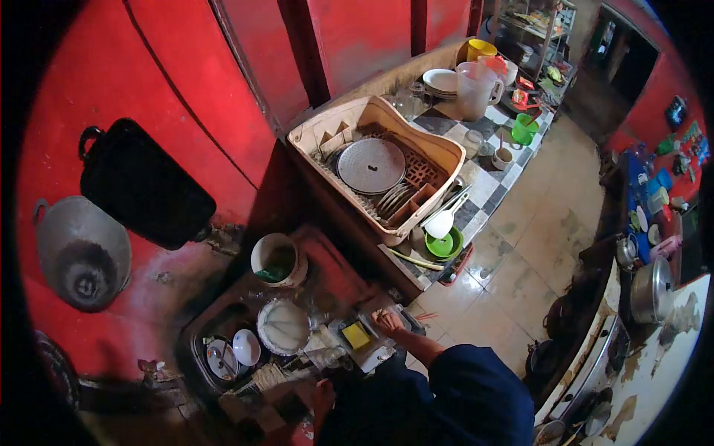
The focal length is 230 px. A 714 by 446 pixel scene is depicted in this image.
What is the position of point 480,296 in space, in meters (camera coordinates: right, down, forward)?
(0.744, 0.527, 1.306)

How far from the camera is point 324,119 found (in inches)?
27.13

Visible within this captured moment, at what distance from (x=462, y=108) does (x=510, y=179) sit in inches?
13.69

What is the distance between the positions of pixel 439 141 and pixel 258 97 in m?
0.556

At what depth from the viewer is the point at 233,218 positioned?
28.57 inches

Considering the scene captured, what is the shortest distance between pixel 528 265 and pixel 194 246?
2.001m

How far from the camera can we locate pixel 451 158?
628 millimetres

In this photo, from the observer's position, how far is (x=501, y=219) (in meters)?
1.419

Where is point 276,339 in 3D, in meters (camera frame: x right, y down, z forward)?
(-0.342, 0.467, 0.726)

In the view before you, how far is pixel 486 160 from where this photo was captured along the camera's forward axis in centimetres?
73.2

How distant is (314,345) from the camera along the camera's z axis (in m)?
0.729

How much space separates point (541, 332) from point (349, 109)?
5.824 ft

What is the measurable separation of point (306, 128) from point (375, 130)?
0.845 feet

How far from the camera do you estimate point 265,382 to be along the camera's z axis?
2.142ft

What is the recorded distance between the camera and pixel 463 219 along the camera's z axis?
657 mm

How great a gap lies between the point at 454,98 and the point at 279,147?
71.2 cm

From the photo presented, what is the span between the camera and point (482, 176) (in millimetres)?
710

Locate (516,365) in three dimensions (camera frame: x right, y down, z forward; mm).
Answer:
(983, 984, 1016)
